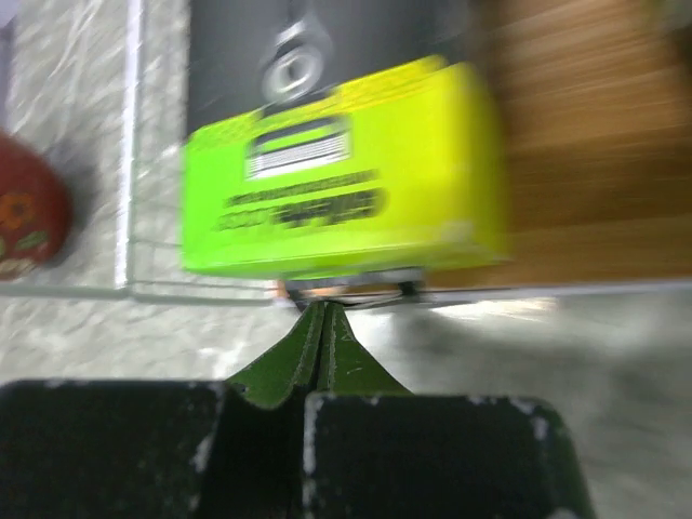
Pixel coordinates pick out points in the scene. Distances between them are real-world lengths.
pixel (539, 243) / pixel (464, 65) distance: 66 millimetres
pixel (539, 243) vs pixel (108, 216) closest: Pixel (539, 243)
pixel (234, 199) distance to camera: 131 millimetres
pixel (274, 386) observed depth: 76 millimetres
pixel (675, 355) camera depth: 128 millimetres
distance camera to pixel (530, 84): 143 millimetres
